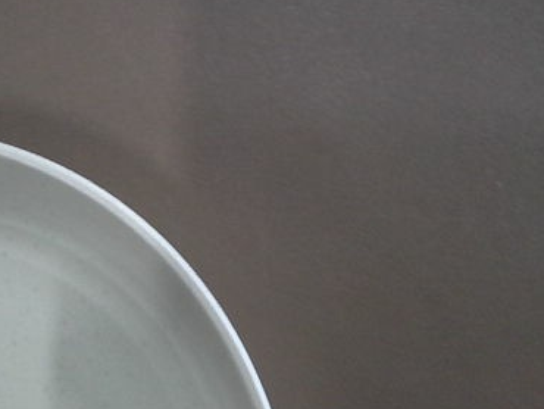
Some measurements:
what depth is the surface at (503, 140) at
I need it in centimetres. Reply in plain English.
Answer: The camera sees the surface at (503, 140) at a depth of 17.8 centimetres.
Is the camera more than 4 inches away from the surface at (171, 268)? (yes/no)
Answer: yes
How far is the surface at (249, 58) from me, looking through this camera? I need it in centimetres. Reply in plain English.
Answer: The range from the camera to the surface at (249, 58) is 18.3 centimetres.
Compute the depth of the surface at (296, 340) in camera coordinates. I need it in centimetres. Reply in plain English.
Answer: The depth of the surface at (296, 340) is 18.0 centimetres.
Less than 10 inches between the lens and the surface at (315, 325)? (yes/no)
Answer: yes
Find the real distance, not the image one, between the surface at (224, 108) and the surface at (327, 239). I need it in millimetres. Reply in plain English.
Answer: Taking depth into account, the surface at (224, 108) and the surface at (327, 239) are 45 millimetres apart.
